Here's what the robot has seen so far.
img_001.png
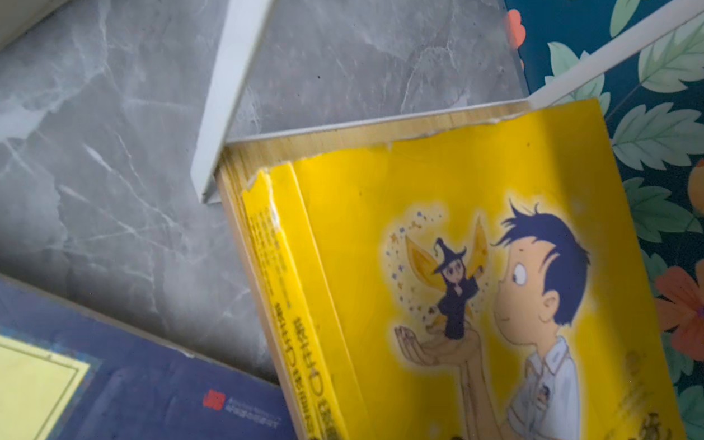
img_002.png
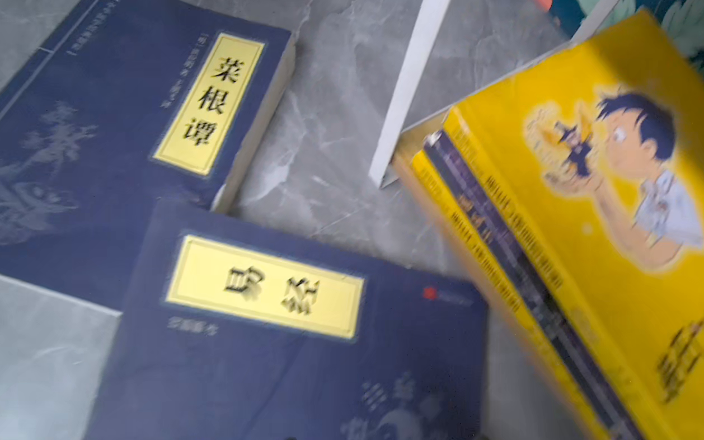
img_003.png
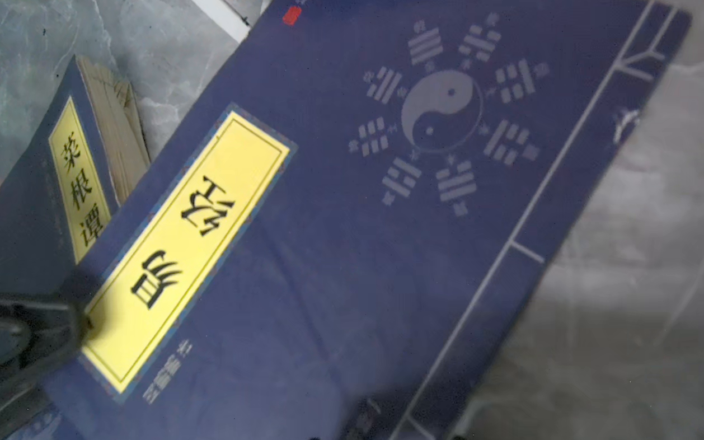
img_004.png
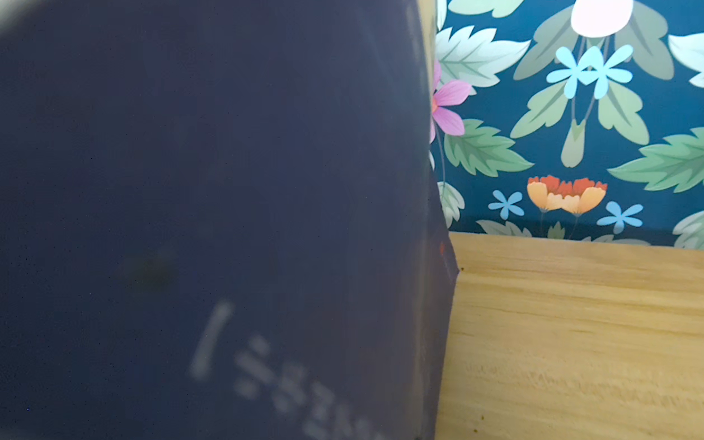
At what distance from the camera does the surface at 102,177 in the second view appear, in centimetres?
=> 21.3 centimetres
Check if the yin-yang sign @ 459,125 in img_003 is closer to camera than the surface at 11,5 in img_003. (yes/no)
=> Yes
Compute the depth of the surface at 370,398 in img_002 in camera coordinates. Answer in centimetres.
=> 19.1 centimetres
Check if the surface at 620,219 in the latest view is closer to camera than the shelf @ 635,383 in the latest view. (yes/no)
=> No
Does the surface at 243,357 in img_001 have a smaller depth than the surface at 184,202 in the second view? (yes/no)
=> Yes
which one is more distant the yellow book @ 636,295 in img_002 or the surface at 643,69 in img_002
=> The surface at 643,69 in img_002
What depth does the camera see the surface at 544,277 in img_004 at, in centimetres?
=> 21.9 centimetres
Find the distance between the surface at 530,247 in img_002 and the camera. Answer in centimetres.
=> 17.6 centimetres
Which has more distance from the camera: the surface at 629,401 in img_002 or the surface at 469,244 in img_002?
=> The surface at 469,244 in img_002
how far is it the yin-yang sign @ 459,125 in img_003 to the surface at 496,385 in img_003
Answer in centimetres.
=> 6.8 centimetres
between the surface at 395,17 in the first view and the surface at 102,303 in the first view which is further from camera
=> The surface at 395,17 in the first view
